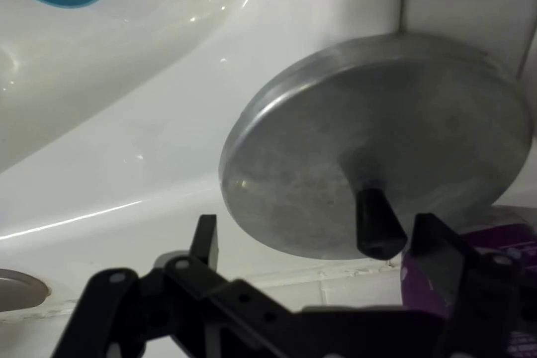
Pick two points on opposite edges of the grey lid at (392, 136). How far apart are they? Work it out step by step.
True size ≈ 14.0 cm
Edges: (221, 191), (522, 96)
Size in the image = √((522 - 221)² + (191 - 96)²) = 316 px
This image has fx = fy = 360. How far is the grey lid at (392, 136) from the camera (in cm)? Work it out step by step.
Depth = focal length × true size / size in the image = 360 × 14.0 / 316 = 15.9 cm
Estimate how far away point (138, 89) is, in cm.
31.8
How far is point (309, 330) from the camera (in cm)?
7.8
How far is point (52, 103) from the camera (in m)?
0.355
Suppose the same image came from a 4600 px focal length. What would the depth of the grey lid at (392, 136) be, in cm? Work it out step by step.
Depth = focal length × true size / size in the image = 4600 × 14.0 / 316 = 203.8 cm
